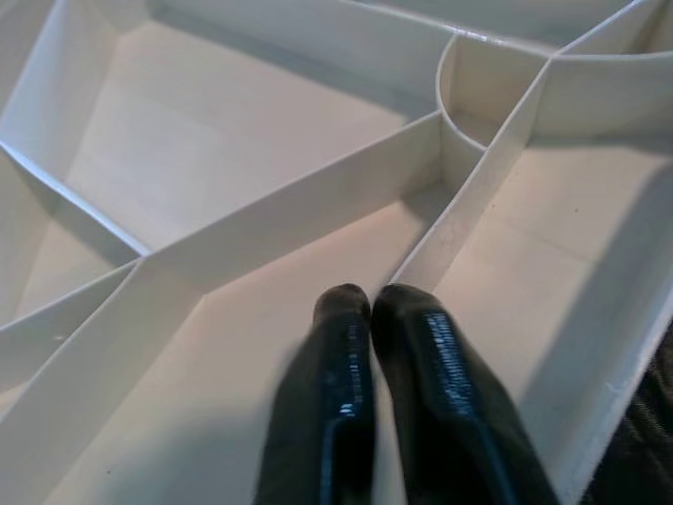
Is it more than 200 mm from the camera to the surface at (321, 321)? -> No
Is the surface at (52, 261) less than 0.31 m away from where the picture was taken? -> Yes
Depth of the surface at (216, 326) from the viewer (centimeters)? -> Roughly 14.3 cm
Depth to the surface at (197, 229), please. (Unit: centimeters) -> Roughly 12.9 cm
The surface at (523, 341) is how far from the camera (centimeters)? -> Roughly 11.5 cm
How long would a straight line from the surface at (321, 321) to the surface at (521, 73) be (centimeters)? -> Roughly 10.5 cm
